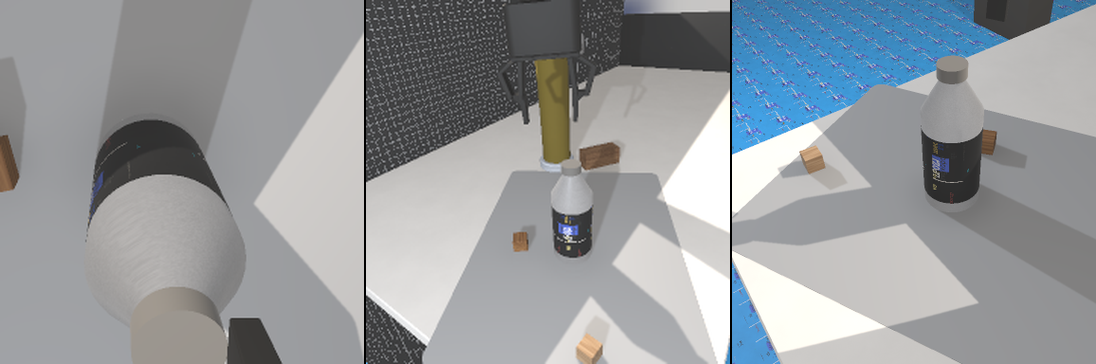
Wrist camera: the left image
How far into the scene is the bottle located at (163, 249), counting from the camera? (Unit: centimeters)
about 18.4 cm

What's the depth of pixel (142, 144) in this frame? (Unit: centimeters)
about 25.6 cm

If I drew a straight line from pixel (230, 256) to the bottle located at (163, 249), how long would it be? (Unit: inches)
about 1.2 in

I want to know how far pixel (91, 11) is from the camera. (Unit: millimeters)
about 286 mm

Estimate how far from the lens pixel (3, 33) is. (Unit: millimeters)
about 284 mm

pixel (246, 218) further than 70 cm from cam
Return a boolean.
false

